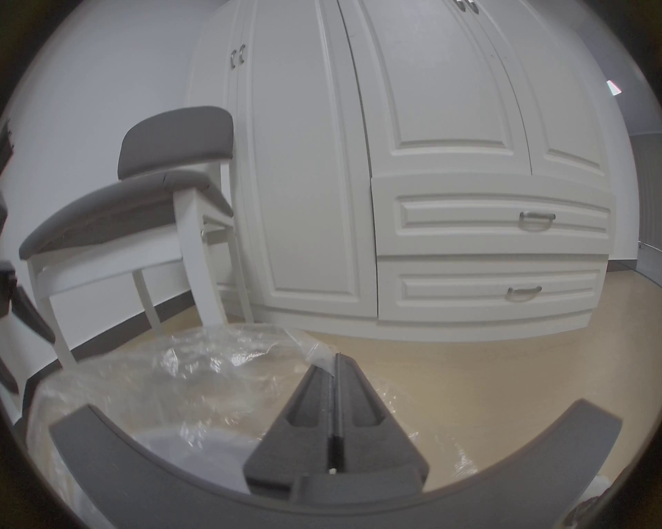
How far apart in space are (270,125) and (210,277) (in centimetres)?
48.6

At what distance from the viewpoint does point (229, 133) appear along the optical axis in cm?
41.1

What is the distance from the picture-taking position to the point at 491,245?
31.5 centimetres

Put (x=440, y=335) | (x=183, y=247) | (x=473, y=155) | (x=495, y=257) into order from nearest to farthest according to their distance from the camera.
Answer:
(x=183, y=247), (x=473, y=155), (x=495, y=257), (x=440, y=335)

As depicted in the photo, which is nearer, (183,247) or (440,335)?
(183,247)

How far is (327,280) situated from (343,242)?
0.394ft

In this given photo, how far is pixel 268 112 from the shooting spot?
41.1 centimetres

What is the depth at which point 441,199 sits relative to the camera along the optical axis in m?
0.334

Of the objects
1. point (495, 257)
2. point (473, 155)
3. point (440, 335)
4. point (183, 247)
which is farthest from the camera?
point (440, 335)

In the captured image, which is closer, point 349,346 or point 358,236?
point 358,236

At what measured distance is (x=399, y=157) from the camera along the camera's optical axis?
1.143 feet

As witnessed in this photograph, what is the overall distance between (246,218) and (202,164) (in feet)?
0.744

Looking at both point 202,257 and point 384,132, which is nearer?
point 202,257

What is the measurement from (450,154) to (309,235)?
398 millimetres

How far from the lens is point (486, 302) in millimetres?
361

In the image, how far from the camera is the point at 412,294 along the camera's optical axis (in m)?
0.426

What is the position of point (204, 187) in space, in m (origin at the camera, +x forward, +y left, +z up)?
(0.159, 0.137, 0.084)

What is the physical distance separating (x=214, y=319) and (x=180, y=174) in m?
0.162

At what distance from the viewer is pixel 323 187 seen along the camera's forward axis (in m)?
0.428

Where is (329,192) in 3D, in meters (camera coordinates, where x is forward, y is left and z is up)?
(0.427, 0.004, 0.182)

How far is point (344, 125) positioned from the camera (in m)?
0.364

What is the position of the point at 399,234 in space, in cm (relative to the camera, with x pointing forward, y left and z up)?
(38.8, -15.7, 6.9)

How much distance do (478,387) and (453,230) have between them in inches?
13.99
